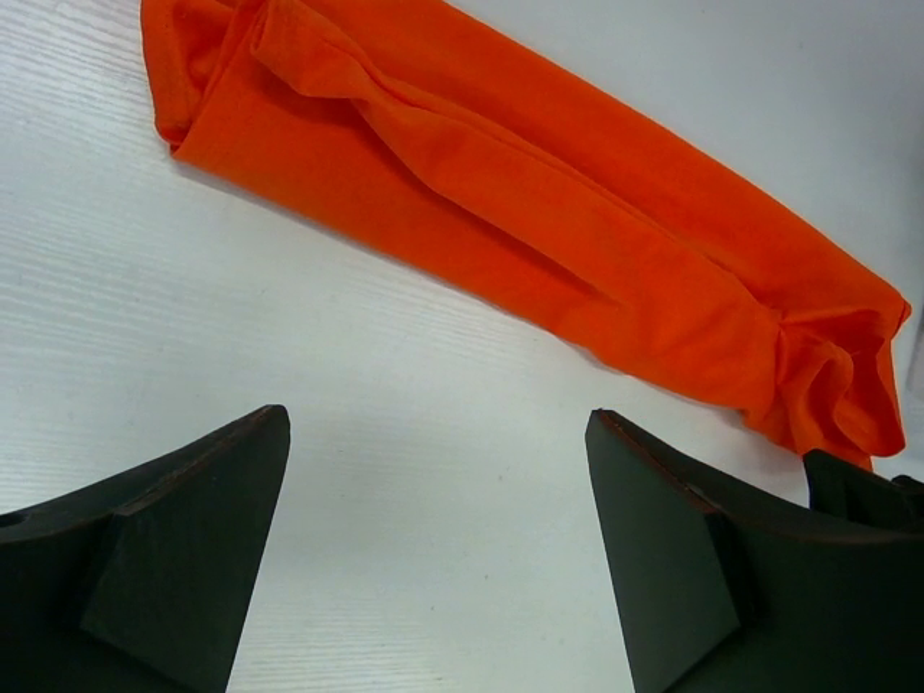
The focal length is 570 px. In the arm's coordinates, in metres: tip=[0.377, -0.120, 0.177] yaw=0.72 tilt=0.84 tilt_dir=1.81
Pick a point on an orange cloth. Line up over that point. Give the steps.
Orange cloth: pixel (396, 121)
Spot straight below the gripper: (301, 344)
Gap right in the image ≈ 0.032 m
Gap up in the image ≈ 0.101 m
Image right, in the arm's axes = (cos(yaw), sin(yaw)) = (cos(0.72), sin(0.72)) = (0.752, 0.659)
Image up, in the arm's axes = (-sin(yaw), cos(yaw)) = (-0.659, 0.752)
Move = gap right · image right + gap up · image up = 0.032 · (0.752, 0.659) + 0.101 · (-0.659, 0.752) = (-0.042, 0.097) m
Goal = tip + move = (0.377, -0.120) + (-0.042, 0.097) = (0.335, -0.023) m
Length of the move = √((-0.042)² + 0.097²) = 0.106 m
Lined up already (within 0.02 m)? 0.106 ≥ 0.02, so no
